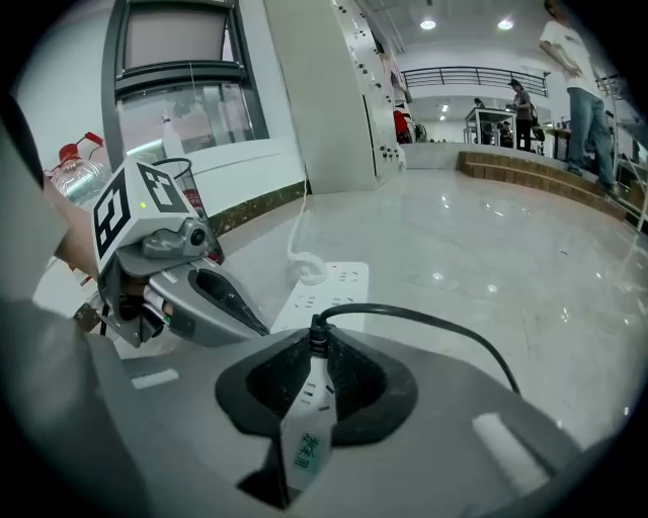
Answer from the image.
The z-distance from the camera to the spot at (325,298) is 18.1 cm.
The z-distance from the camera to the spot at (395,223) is 34.4 cm.
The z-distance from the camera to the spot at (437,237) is 25.5 cm.
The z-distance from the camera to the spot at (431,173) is 104.4 cm.
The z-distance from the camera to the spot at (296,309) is 17.8 cm.
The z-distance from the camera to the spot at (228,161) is 54.2 cm.
